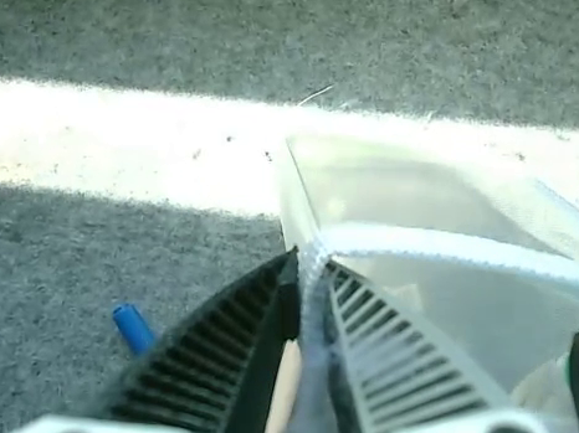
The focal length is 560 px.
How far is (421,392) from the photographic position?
0.294 ft

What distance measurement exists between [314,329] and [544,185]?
220 millimetres

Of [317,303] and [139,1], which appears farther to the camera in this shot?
[139,1]

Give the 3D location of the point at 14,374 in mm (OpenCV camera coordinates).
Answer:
(-130, 75, 278)

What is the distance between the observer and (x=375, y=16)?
12.69 inches

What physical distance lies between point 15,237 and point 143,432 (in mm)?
245

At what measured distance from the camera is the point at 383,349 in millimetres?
101

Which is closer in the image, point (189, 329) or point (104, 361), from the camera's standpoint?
point (189, 329)

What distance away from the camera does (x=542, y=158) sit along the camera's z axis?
1.003 feet

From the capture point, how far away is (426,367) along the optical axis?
0.09 m

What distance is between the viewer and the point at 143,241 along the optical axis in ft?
0.96

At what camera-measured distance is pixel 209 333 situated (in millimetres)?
107

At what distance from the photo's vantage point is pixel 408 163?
0.29m

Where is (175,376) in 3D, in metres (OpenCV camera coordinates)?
(-0.019, 0.026, 0.096)

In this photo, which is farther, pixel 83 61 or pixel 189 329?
pixel 83 61

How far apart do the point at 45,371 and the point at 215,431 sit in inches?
8.84
